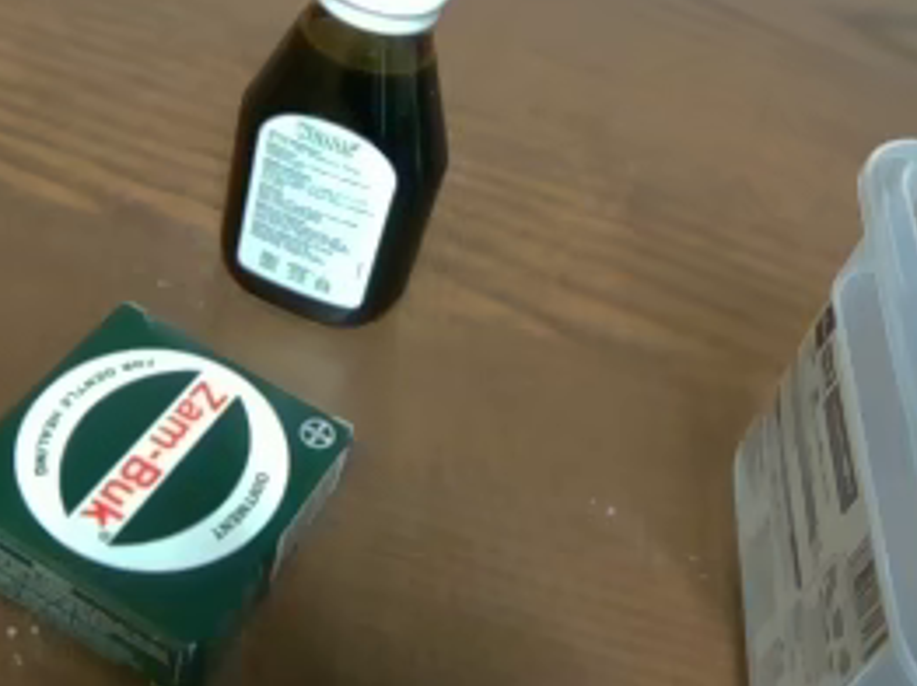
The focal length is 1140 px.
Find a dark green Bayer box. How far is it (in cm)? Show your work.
Location: (124, 509)
Edge pixels: (49, 625), (213, 356)
Size in pixels = sqrt((213 - 49)^2 + (625 - 356)^2) = 315 px
Real size: about 6.5 cm
Depth = focal length * real size / size in pixels = 1140 * 6.5 / 315 = 23.5 cm
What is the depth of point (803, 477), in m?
0.247
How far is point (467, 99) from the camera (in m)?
0.397
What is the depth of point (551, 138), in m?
0.394
